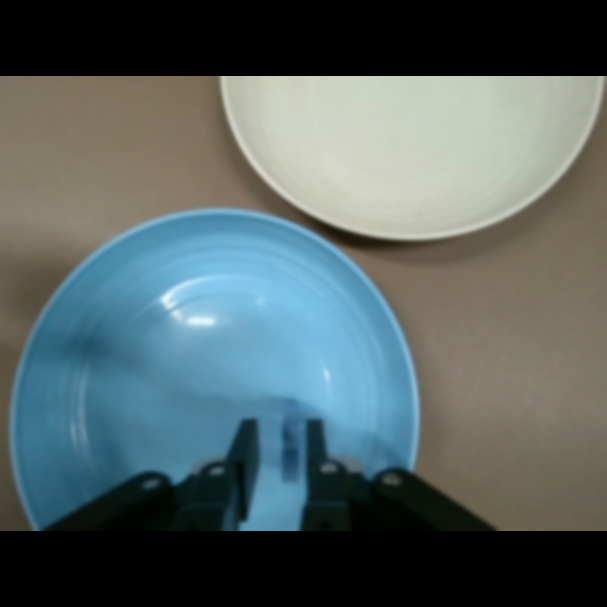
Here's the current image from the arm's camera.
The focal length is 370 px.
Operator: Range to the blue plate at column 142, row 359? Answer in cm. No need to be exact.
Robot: Its depth is about 20cm.
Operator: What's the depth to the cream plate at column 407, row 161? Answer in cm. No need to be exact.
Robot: 21cm, roughly.
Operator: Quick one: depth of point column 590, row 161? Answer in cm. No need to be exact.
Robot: Estimated at 21cm.
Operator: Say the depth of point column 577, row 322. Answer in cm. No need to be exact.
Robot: Close to 20cm.
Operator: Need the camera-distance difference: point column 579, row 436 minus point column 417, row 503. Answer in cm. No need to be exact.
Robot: Around 9cm deeper.
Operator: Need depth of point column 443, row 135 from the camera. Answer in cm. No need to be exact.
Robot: I'd say 21cm.
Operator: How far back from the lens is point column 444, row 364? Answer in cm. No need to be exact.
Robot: About 20cm from the camera.
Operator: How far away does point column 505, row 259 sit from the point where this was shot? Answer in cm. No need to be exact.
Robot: It's 20cm away.
